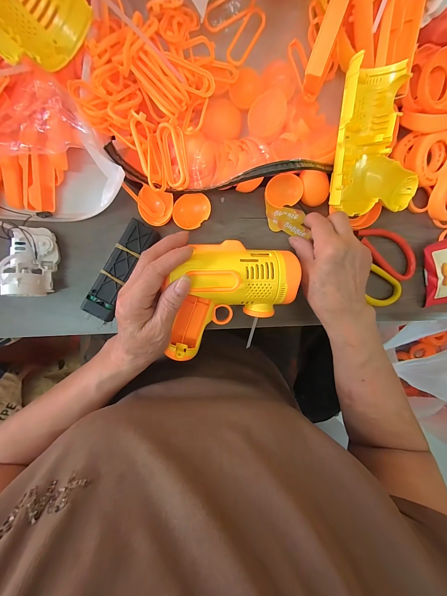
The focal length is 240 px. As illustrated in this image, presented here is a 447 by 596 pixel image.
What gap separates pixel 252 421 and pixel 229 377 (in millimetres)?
91

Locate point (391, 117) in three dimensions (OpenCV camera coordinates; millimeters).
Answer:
(168, -180, 239)

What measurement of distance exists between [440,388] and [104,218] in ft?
1.970

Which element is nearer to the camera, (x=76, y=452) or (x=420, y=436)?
(x=76, y=452)

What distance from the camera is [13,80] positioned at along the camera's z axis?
7.93 inches

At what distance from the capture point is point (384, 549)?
14.1 centimetres

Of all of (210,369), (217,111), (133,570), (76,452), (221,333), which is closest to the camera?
(133,570)

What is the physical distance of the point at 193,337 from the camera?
0.272 metres

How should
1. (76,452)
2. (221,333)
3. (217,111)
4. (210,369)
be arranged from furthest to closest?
(221,333) → (210,369) → (217,111) → (76,452)

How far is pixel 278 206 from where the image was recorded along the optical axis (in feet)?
0.921

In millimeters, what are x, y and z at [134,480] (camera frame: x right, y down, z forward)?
(-60, 123, 161)

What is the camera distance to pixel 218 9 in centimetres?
24.1

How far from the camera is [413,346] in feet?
2.062

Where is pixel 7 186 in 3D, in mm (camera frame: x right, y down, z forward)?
(-215, -111, 238)

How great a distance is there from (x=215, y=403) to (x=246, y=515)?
0.286ft

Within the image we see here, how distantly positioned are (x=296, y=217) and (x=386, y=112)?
0.414 feet

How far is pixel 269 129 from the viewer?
0.834ft

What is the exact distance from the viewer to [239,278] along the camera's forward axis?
0.744ft

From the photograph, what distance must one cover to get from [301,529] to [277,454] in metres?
0.043

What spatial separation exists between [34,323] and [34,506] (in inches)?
6.93

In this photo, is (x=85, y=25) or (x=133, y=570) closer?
(x=133, y=570)

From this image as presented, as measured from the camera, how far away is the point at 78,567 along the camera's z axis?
0.126m

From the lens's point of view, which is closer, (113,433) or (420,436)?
(113,433)
